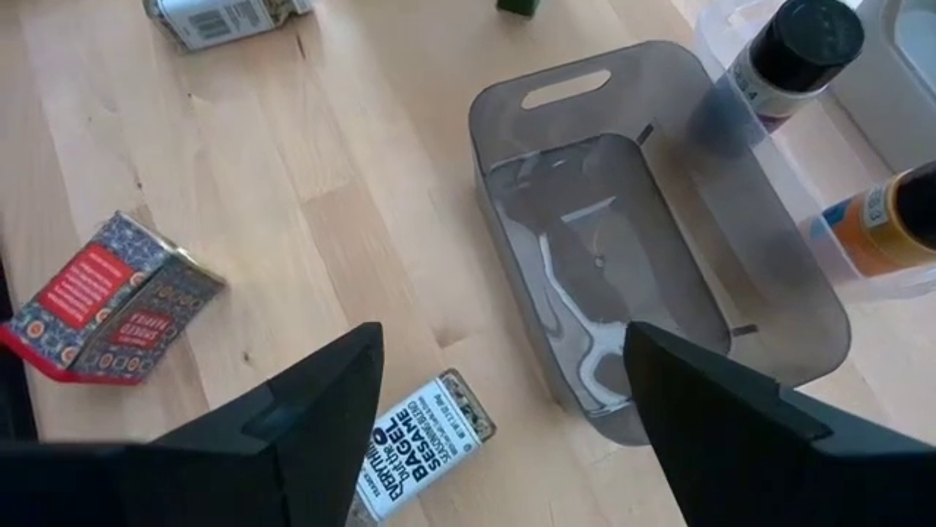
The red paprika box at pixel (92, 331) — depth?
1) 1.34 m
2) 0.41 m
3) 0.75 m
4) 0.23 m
4) 0.23 m
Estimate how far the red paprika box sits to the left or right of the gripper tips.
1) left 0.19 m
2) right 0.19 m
1) left 0.19 m
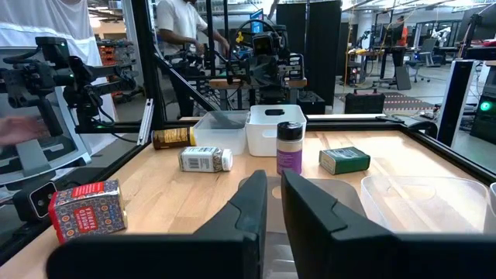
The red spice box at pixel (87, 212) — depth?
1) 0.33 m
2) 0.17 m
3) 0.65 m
1) 0.33 m
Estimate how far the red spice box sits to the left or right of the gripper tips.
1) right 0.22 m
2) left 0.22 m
2) left 0.22 m
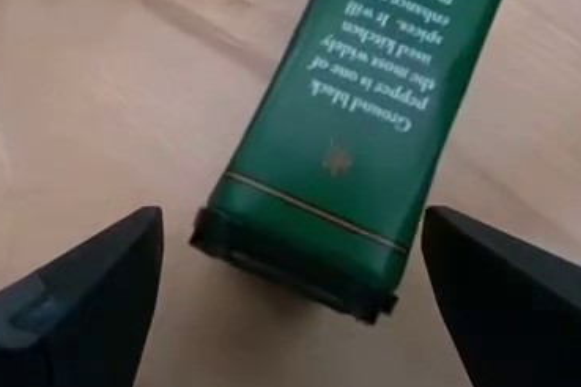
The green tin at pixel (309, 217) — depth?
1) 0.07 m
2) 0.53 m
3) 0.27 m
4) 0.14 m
1) 0.07 m
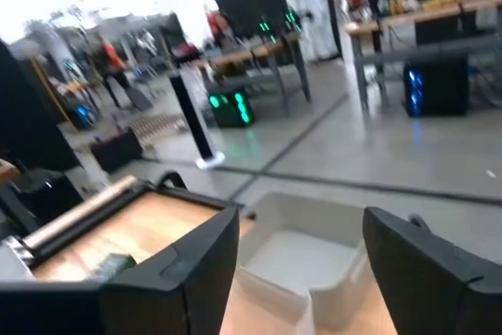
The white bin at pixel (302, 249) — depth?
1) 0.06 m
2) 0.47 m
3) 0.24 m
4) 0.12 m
2) 0.47 m
